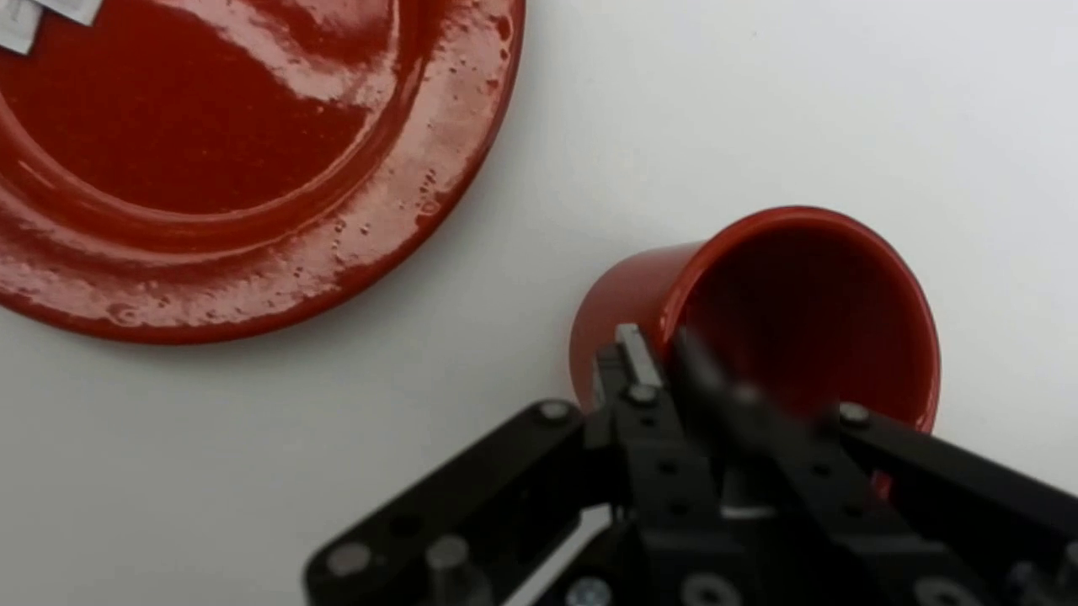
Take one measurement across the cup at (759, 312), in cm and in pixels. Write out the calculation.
Real span ~ 11.5 cm
Endpoints: (584, 301), (933, 323)
Span in the image = sqrt((933 - 584)**2 + (323 - 301)**2) = 350 px
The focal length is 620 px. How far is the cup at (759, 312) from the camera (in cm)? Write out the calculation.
Distance = focal length * real span / span in the image = 620 * 11.5 / 350 = 20.4 cm
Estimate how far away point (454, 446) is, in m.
0.265
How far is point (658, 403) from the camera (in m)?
0.127
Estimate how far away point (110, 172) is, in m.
0.249
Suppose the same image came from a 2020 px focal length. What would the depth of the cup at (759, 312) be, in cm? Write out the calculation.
Distance = focal length * real span / span in the image = 2020 * 11.5 / 350 = 66.4 cm
